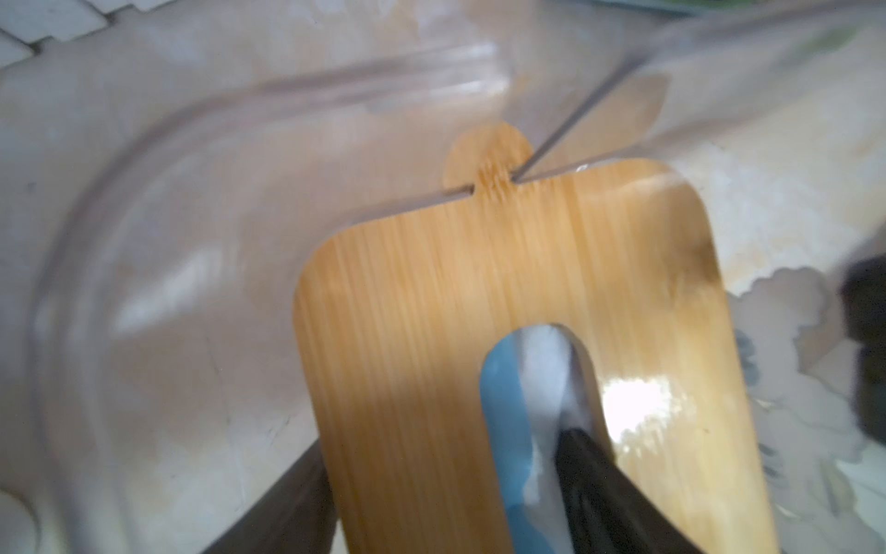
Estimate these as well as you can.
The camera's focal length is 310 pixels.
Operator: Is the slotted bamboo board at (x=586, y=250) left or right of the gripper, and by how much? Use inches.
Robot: 1.4in to the right
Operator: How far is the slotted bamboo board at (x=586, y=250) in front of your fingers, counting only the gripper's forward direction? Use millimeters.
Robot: 14mm
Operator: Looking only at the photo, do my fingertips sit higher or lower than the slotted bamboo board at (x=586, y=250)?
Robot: lower
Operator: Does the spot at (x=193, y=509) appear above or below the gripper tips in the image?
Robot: below
